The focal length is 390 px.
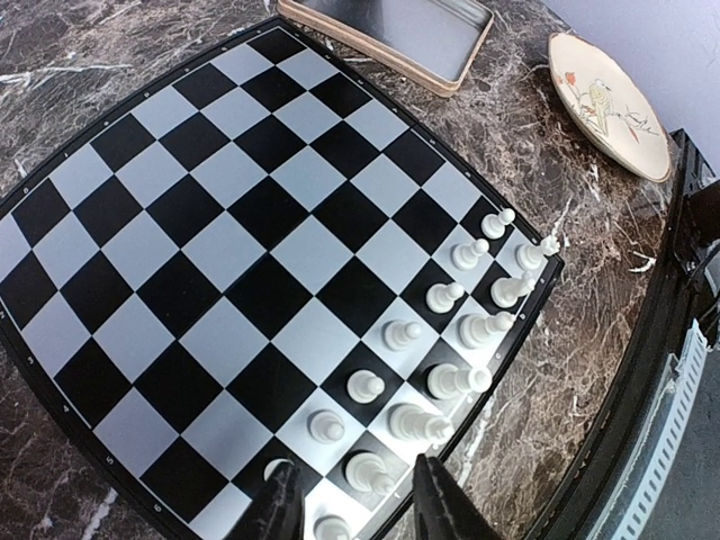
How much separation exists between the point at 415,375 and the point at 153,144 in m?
0.193

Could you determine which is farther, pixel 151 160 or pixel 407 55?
pixel 407 55

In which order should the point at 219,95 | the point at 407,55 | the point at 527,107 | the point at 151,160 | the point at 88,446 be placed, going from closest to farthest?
the point at 88,446
the point at 151,160
the point at 219,95
the point at 407,55
the point at 527,107

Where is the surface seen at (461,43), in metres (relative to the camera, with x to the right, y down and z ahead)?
(0.106, -0.216, 0.312)

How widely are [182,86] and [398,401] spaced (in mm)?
225

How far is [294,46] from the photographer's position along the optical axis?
9.48 inches

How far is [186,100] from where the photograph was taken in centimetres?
20.7

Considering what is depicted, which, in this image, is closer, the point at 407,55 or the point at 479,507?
the point at 479,507

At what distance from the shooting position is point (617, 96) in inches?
14.09

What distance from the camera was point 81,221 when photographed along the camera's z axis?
0.171 m

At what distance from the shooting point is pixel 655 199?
0.332 metres

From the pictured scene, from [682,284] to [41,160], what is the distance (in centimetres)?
57.2

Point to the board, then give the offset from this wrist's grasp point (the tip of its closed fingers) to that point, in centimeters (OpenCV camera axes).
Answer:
(260, 215), offset (-4.9, -8.3, 10.5)

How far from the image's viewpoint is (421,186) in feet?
0.749

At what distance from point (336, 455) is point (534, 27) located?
497 millimetres

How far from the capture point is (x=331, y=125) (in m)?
0.226

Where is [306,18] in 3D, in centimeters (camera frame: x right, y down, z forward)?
(-3.5, -20.5, 26.6)

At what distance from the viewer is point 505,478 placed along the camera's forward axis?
202 mm
